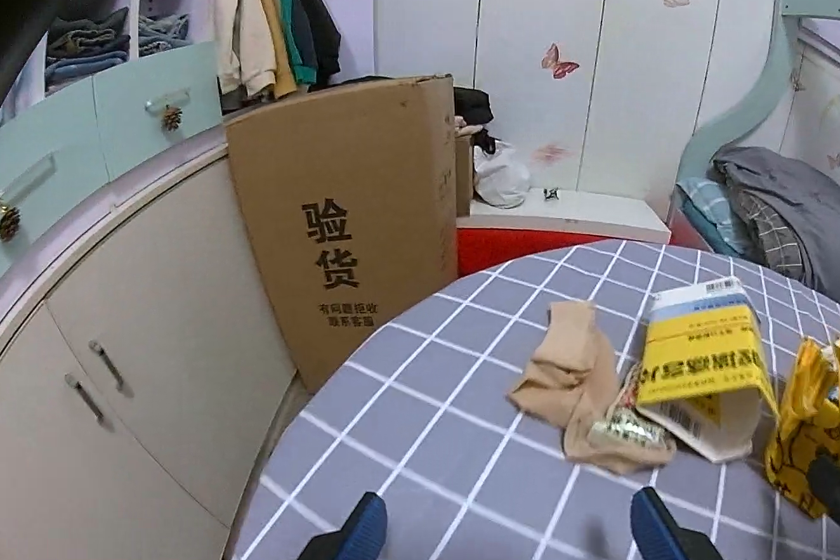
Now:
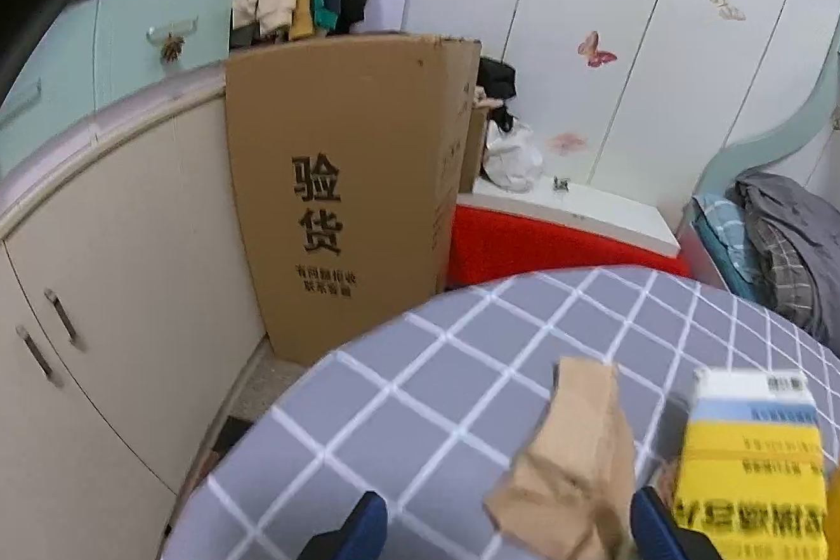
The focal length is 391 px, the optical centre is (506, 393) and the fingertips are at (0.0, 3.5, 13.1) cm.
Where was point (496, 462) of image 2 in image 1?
[512, 371]
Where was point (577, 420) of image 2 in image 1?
[568, 337]
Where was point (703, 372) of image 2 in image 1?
[659, 294]
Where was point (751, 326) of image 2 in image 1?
[714, 269]
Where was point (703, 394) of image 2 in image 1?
[658, 306]
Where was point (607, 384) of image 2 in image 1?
[587, 313]
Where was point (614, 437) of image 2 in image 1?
[596, 345]
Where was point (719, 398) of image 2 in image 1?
[670, 305]
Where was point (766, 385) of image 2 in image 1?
[705, 290]
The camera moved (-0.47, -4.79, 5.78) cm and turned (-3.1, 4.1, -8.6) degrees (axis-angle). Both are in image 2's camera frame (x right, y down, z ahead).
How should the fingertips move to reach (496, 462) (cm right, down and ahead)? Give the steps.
Match in image 1: (512, 371)
Lens distortion: small
Without the rotation = (512, 371) rotated by (3.1, -4.1, 8.6) degrees = (489, 349)
Parallax in y = 349 - 462 = -113 px
Pixels from centre = 349 - 393 = -44 px
Depth = (focal length * move down - pixels from centre * move ahead) / parallax = (391 * (-4.79) - (-44) * 5.78) / (-113) = (-1872.89 - (-254.32)) / (-113) = -1618.57 / (-113) = 14.3 cm
Right of the camera = (x - centre x) * depth / focal length = (496 - 506) * 14.3 / 391 = -0.4 cm
Down from the camera = (y - centre y) * depth / focal length = (462 - 393) * 14.3 / 391 = 2.5 cm
From the fingertips = (right, down, depth) - fingertips = (-0.4, 2.5, 14.3) - (0.0, 3.5, 13.1) = (-0.4, -1.0, 1.2) cm
Between the fingers? maybe
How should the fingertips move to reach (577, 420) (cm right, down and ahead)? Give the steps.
Match in image 1: (568, 337)
Lens distortion: small
Without the rotation = (568, 337) rotated by (3.1, -4.1, 8.6) degrees = (549, 324)
Parallax in y = 324 - 420 = -96 px
Pixels from centre = 324 - 393 = -69 px
Depth = (focal length * move down - pixels from centre * move ahead) / parallax = (391 * (-4.79) - (-69) * 5.78) / (-96) = (-1872.89 - (-398.82)) / (-96) = -1474.07 / (-96) = 15.4 cm
Right of the camera = (x - centre x) * depth / focal length = (577 - 506) * 15.4 / 391 = 2.8 cm
Down from the camera = (y - centre y) * depth / focal length = (420 - 393) * 15.4 / 391 = 1.1 cm
From the fingertips = (right, down, depth) - fingertips = (2.8, 1.1, 15.4) - (0.0, 3.5, 13.1) = (2.8, -2.4, 2.3) cm
Between the fingers? no
